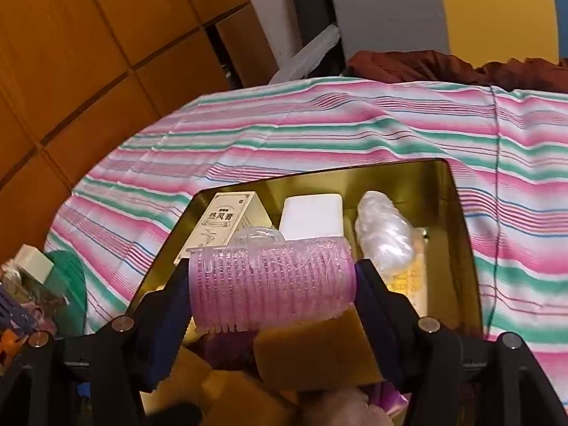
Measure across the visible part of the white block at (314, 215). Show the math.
Physical size: about 5.6 cm
Edge pixels: (281, 218), (342, 214)
Size in the image = sqrt((342 - 281)^2 + (218 - 214)^2) = 61 px
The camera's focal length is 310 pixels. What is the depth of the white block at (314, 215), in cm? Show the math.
Depth = focal length * physical size / size in the image = 310 * 5.6 / 61 = 28.5 cm
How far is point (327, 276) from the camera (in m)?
0.11
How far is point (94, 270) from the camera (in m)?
0.39
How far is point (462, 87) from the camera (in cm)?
38.4
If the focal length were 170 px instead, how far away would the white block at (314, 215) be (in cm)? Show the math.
Depth = focal length * physical size / size in the image = 170 * 5.6 / 61 = 15.6 cm
